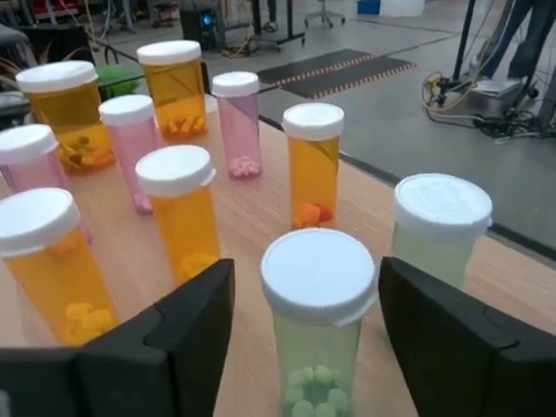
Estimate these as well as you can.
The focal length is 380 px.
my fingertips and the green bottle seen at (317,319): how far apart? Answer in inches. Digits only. 1.1
